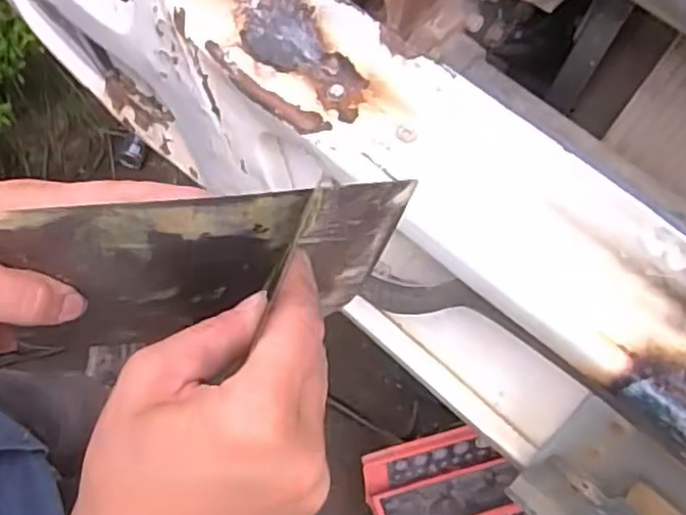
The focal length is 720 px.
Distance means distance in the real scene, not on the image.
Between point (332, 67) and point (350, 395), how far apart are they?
1.007 metres

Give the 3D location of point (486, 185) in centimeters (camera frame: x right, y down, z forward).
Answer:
(12.1, -6.0, 65.9)

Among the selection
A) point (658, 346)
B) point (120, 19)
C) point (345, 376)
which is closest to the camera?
point (658, 346)

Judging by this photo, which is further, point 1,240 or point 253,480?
point 1,240

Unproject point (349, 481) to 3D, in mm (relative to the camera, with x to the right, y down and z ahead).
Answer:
(13, 491, 1550)

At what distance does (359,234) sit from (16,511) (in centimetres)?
26.2

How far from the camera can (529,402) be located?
85.3 cm

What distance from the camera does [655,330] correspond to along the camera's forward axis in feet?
2.090

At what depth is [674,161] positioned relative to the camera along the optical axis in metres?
0.673

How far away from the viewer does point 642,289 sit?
64.4cm

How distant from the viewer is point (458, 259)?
66.0 cm

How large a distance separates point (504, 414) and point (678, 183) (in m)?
0.313

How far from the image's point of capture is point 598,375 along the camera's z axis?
0.628 meters

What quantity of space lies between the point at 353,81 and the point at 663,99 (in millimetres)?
259

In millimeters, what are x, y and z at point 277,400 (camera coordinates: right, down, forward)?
(-22, 48, 236)

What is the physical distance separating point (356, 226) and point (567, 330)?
34.9 cm

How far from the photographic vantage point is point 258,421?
0.762 ft

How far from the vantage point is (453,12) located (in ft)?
2.270

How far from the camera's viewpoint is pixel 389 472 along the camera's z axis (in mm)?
1352

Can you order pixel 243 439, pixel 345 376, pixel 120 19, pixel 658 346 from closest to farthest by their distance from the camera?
1. pixel 243 439
2. pixel 658 346
3. pixel 120 19
4. pixel 345 376

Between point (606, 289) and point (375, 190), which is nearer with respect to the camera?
point (375, 190)

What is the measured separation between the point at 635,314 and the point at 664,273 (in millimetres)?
41

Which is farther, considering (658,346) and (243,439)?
(658,346)
